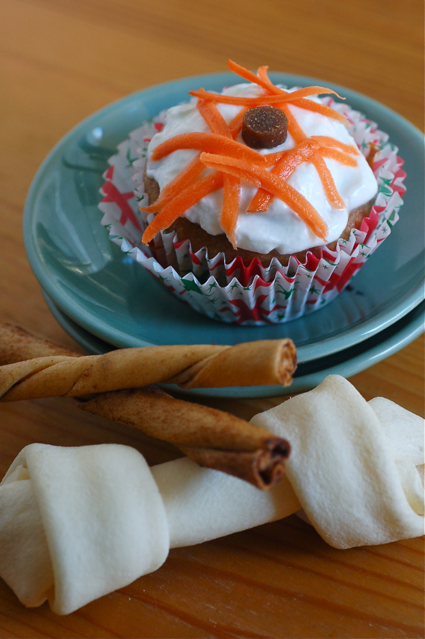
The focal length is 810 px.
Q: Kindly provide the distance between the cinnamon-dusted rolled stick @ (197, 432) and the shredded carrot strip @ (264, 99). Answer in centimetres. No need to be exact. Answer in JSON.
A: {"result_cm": 9}
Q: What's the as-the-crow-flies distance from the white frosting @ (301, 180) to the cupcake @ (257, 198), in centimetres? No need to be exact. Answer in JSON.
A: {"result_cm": 1}
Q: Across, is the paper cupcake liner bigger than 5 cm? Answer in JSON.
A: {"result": true}
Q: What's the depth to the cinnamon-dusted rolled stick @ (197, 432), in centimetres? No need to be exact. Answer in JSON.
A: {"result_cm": 16}
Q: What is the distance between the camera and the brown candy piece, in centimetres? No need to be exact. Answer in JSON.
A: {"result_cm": 19}
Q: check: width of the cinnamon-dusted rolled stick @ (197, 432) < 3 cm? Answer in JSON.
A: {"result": true}
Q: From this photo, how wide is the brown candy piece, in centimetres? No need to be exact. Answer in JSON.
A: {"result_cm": 1}
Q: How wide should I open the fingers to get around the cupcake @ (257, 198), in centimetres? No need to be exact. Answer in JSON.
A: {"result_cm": 8}
